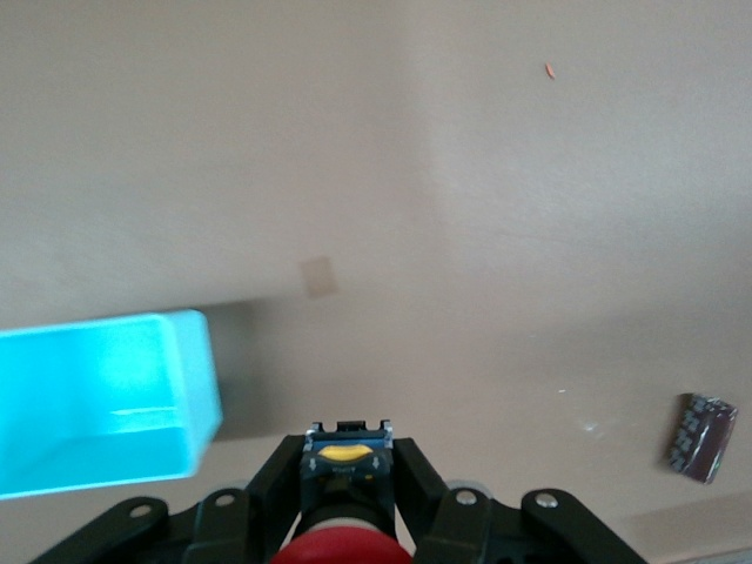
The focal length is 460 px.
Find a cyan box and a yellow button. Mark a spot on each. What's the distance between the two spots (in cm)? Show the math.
Cyan box: pixel (111, 400), depth ≈ 36.2 cm
Yellow button: pixel (348, 452), depth ≈ 13.5 cm
Difference across the image ≈ 21.0 cm
Depth difference = 36.2 - 13.5 = 22.7 cm
Straight-line distance = √(difference across the image² + depth difference²) = √(21.0² + 22.7²) = 30.9 cm
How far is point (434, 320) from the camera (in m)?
0.354
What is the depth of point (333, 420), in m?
0.363
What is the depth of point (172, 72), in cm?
33.3
